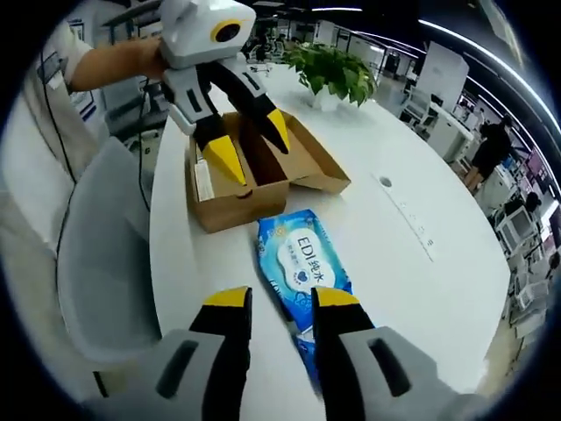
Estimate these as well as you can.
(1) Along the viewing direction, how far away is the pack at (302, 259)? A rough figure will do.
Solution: Around 272 mm
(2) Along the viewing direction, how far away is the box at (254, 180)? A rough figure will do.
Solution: Around 411 mm
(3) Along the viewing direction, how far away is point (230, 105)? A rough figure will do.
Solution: Around 671 mm
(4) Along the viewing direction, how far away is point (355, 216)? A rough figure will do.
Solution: Around 380 mm
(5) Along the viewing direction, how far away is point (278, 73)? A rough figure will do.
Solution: Around 1145 mm
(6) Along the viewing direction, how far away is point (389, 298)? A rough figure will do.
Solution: Around 270 mm
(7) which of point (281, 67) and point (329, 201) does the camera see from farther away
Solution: Point (281, 67)
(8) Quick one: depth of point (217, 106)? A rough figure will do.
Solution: Around 663 mm
